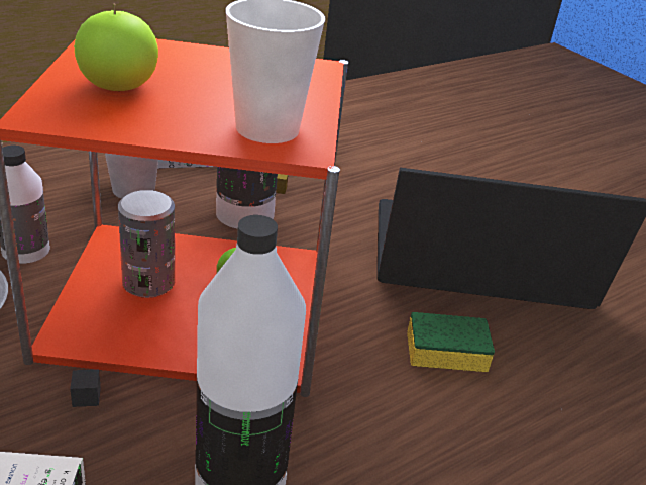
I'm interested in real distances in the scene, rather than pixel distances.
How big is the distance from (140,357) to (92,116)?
28.6cm

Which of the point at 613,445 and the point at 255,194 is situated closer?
the point at 613,445

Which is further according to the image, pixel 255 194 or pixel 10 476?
pixel 255 194

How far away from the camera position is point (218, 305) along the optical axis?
1.952ft

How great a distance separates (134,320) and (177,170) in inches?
15.23

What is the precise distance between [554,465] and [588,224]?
301 mm

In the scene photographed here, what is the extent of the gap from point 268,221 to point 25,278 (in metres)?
0.526

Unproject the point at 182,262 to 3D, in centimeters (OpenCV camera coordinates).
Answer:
(-18.9, 2.6, 102.7)

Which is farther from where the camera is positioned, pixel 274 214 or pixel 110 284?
pixel 274 214

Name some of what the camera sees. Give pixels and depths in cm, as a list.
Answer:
- sponge (449, 342): 91.6 cm
- bottle (25, 207): 96.5 cm
- can (146, 243): 90.7 cm
- cube (85, 388): 80.6 cm

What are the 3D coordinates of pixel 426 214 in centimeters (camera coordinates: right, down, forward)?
(13.0, -3.5, 96.2)

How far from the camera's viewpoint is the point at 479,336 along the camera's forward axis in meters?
0.929

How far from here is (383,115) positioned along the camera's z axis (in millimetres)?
1499

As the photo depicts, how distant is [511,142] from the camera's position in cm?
145.9

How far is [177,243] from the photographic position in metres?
1.061

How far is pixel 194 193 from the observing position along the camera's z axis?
1.193 m

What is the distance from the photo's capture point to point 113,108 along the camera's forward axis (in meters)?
0.757

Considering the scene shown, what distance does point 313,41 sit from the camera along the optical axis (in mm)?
682
